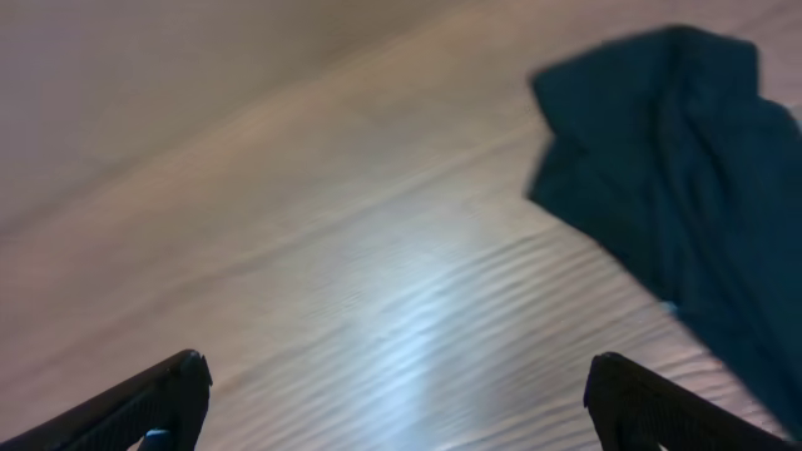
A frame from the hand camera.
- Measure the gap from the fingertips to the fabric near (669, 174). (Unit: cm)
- about 32.6 centimetres
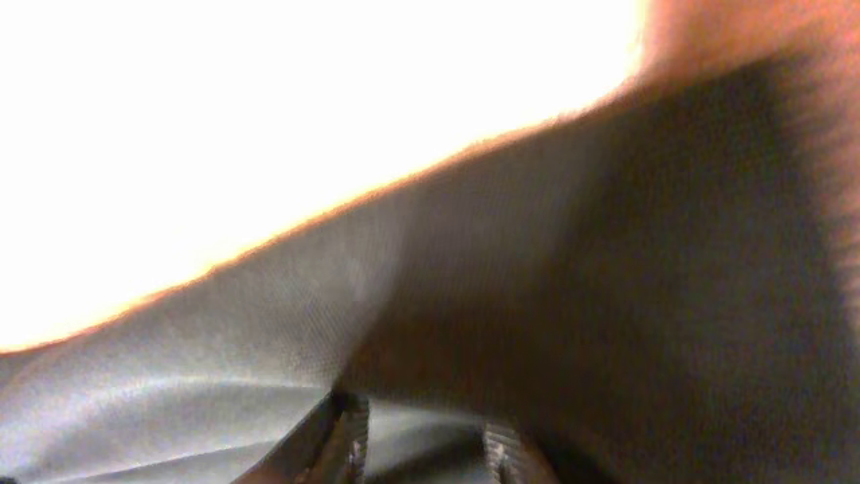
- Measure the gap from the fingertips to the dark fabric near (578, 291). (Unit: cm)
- about 4.9 centimetres
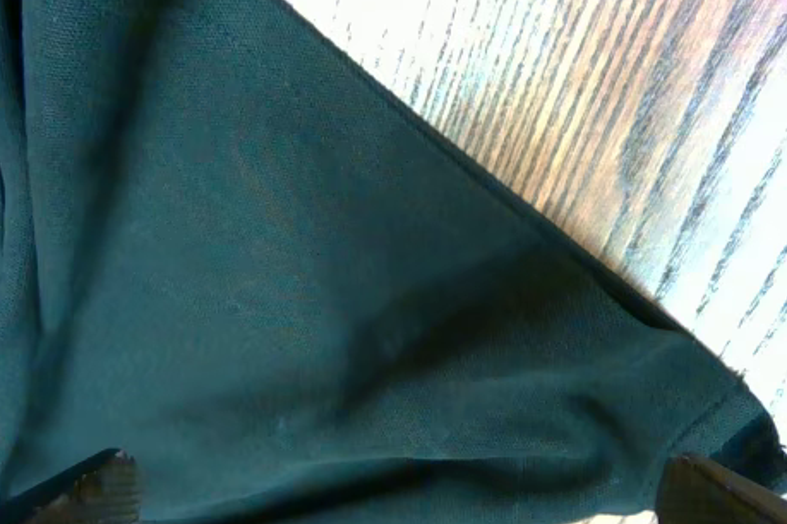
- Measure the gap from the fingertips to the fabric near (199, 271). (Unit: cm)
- about 10.5 centimetres
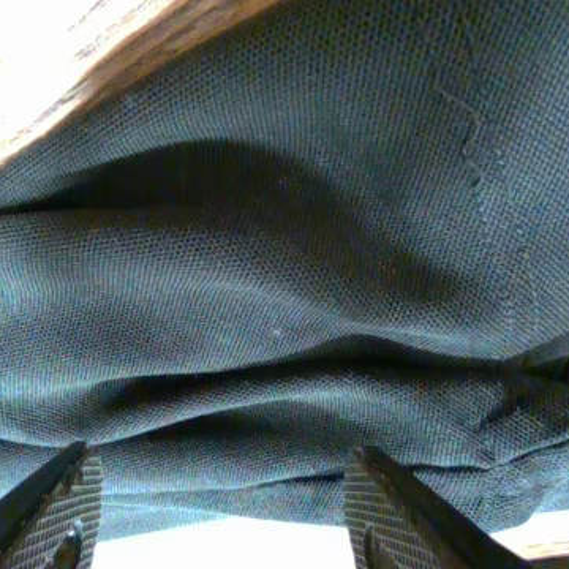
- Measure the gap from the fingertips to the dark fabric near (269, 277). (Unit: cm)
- about 3.7 centimetres
